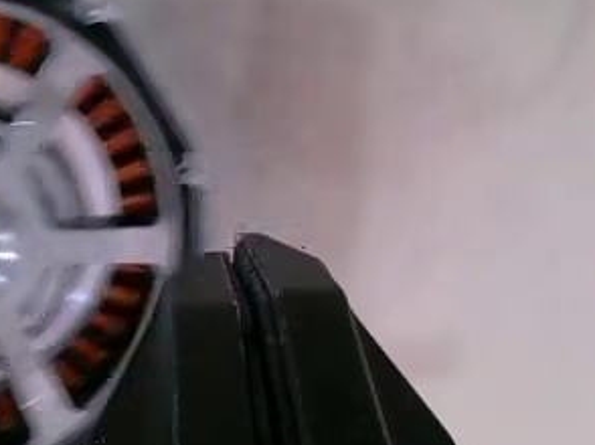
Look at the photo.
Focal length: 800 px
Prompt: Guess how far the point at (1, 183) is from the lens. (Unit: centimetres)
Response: Somewhere near 11.2 cm.

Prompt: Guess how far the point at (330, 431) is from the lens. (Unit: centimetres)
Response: Somewhere near 6.5 cm.

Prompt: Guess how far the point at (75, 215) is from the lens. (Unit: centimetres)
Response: Somewhere near 11.7 cm.

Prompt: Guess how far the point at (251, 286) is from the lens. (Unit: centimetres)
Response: Somewhere near 8.2 cm.

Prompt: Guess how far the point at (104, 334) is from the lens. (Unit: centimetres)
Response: Somewhere near 11.8 cm.

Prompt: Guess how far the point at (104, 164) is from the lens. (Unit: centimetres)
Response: Somewhere near 12.0 cm.

